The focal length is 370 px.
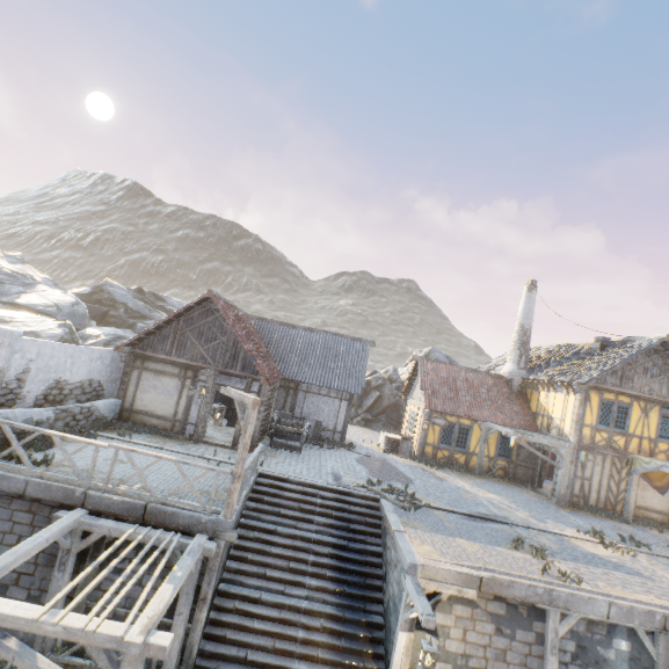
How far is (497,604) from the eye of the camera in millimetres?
9140

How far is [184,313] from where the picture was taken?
48.4 feet

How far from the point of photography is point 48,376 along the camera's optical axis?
11.8 meters

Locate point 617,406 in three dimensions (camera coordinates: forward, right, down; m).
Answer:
(18.38, 13.81, 3.54)

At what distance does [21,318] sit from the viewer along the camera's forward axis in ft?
61.1

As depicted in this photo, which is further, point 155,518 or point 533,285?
point 533,285

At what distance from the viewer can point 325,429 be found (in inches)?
757

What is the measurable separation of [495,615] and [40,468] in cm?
1184

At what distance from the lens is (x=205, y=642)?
8.81 m

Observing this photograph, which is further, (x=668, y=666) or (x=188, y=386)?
(x=188, y=386)

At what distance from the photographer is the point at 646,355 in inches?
723

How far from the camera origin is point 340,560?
1109 cm

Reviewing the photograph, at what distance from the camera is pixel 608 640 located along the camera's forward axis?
30.1 ft

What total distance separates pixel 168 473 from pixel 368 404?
66.8 feet

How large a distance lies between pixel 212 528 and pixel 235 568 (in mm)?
2372

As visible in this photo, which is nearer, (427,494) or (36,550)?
(36,550)

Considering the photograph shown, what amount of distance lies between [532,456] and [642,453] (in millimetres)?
4758

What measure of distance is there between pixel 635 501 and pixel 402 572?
1567 cm

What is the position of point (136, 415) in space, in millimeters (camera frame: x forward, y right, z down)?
(14825, -8014, 3296)

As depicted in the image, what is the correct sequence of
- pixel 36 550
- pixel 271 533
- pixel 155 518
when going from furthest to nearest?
pixel 271 533
pixel 155 518
pixel 36 550

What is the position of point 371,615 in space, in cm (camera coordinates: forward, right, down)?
(1007, 100, 763)

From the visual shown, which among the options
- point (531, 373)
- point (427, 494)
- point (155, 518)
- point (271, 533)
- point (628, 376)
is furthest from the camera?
point (531, 373)

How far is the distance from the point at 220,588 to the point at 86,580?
319cm
